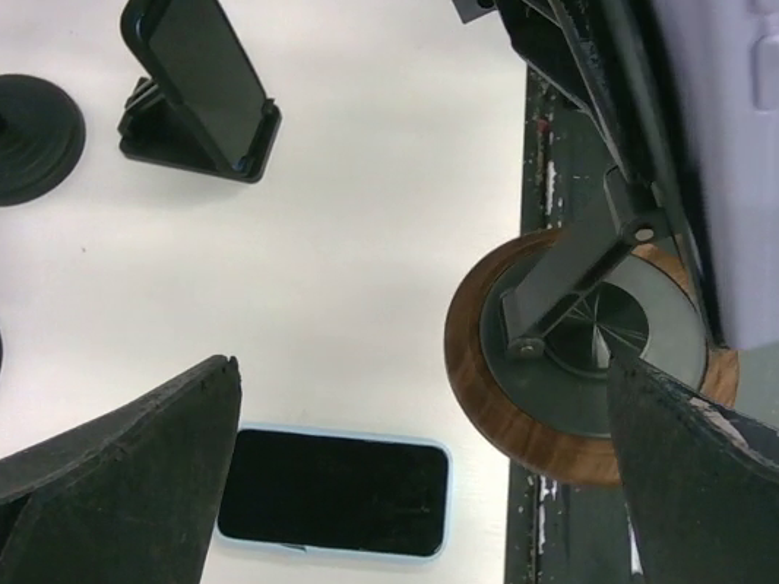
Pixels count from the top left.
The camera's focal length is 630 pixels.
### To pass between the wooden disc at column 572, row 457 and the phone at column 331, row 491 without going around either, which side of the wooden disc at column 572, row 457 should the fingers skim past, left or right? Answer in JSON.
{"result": "left"}

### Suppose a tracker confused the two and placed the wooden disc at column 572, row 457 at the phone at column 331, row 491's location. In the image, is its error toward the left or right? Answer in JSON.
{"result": "left"}

